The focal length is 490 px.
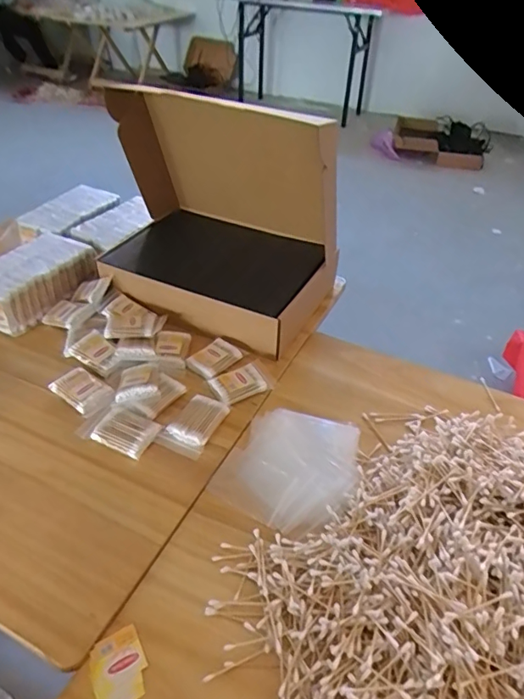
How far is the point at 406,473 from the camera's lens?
0.57 metres

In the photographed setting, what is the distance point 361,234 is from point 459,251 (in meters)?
0.41

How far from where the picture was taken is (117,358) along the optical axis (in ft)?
2.42

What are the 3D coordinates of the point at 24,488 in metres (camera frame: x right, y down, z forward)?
(-0.285, 0.166, 0.593)

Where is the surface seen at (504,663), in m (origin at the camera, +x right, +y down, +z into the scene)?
(0.205, 0.266, 0.419)

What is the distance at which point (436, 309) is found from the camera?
1715 mm

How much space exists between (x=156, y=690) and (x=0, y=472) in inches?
12.44

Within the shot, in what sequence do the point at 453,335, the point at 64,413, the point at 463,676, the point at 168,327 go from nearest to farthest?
1. the point at 463,676
2. the point at 64,413
3. the point at 168,327
4. the point at 453,335

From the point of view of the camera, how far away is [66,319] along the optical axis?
0.80 meters

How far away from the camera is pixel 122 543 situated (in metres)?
0.55

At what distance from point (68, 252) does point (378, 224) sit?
1693mm

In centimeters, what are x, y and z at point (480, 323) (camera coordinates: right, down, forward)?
(72.8, -8.6, 164.6)

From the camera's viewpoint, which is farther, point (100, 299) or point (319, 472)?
point (100, 299)

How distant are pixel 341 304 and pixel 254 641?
1.43m

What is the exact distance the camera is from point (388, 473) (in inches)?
23.49

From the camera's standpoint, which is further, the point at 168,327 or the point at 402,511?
the point at 168,327

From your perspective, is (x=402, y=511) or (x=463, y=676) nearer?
(x=463, y=676)

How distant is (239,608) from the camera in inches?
19.55

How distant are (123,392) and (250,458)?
0.20 m

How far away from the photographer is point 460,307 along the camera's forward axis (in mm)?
1710

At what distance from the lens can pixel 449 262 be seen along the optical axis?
199.7cm

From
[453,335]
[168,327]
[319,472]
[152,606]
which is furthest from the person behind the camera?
[453,335]

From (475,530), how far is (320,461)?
18.7 cm
